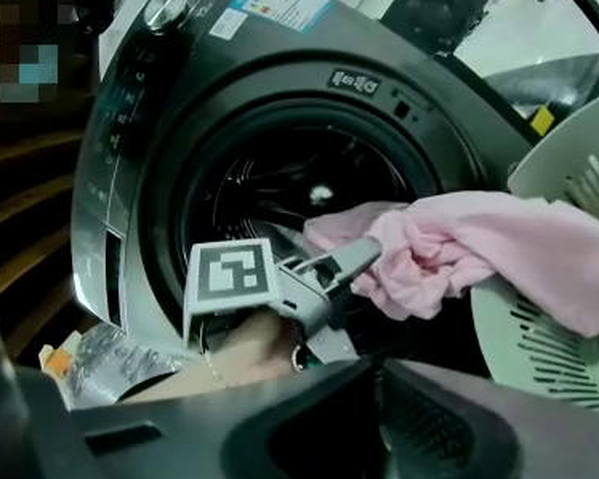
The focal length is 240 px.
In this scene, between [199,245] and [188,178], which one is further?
[188,178]

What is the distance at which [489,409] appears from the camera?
0.047 metres

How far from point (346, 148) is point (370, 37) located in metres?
0.465

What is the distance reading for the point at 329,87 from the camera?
0.258 m

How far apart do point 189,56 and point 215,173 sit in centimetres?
14.3

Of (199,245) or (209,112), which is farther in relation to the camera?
(209,112)

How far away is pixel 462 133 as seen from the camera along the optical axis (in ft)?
0.804

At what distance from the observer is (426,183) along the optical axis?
0.913ft

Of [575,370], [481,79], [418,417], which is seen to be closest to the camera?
[418,417]

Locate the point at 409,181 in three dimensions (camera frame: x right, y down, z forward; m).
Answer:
(0.138, -0.077, 0.287)

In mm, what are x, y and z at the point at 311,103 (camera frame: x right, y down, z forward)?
(6, -158, 268)

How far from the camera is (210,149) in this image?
11.65 inches

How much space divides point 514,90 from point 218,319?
1.068 metres

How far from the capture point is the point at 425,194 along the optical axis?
0.284 m

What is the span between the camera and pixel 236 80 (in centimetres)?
26.1

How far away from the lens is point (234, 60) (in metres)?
0.249

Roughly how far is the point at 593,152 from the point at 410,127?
0.229 meters

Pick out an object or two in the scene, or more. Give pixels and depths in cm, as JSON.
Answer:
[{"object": "washing machine", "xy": [236, 39], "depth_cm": 24.3}]
